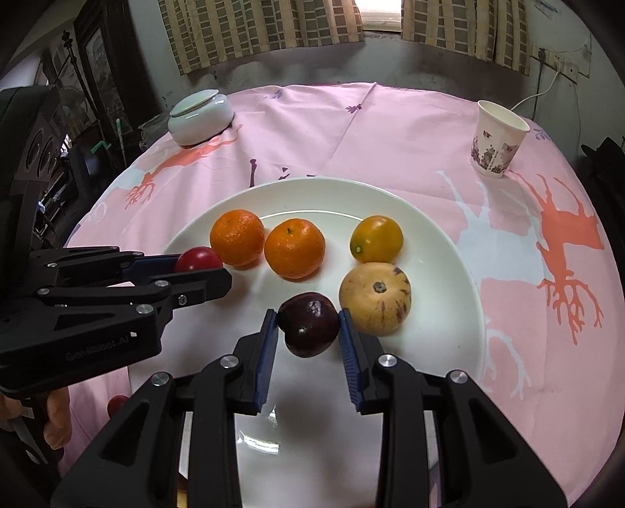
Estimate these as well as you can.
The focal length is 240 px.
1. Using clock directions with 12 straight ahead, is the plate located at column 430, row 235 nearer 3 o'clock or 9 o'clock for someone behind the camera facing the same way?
3 o'clock
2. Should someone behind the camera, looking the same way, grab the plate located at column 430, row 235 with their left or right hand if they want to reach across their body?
Left
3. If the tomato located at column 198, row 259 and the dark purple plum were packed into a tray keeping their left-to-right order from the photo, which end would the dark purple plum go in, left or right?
Right
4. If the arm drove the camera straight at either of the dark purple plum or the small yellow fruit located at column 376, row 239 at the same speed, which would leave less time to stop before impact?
The dark purple plum
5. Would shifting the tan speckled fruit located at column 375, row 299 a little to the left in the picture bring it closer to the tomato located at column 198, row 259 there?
Yes
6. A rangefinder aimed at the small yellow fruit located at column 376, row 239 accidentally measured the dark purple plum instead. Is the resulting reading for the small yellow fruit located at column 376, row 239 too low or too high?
Too low
